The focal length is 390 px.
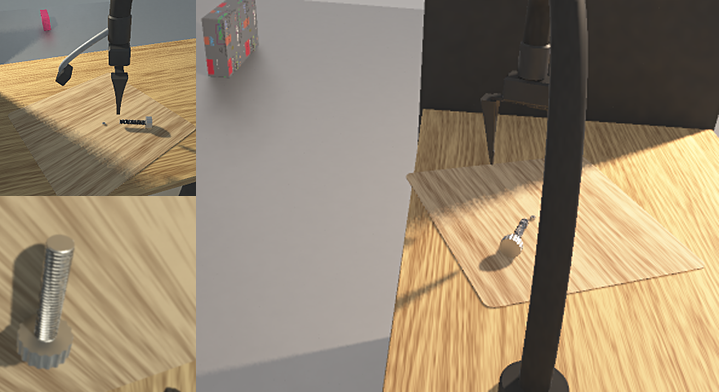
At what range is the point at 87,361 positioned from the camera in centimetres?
32.8

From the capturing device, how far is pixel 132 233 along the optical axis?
23.9 centimetres

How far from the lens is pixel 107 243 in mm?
242

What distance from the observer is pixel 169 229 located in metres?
0.241
